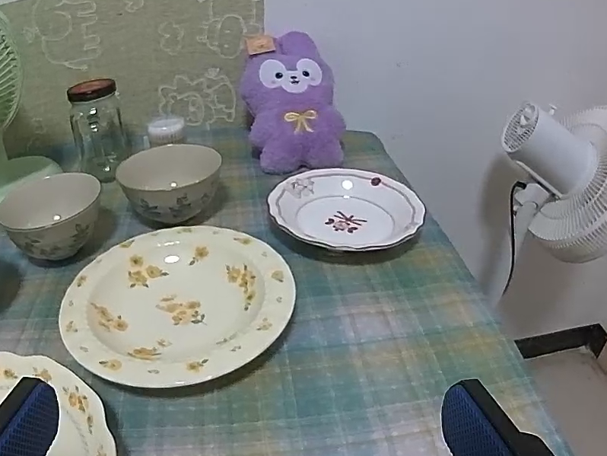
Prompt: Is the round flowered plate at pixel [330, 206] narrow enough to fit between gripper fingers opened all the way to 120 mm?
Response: nope

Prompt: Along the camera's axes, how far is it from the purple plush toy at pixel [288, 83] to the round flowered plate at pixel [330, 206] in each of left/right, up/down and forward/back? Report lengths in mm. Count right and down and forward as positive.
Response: 42, 180, -72

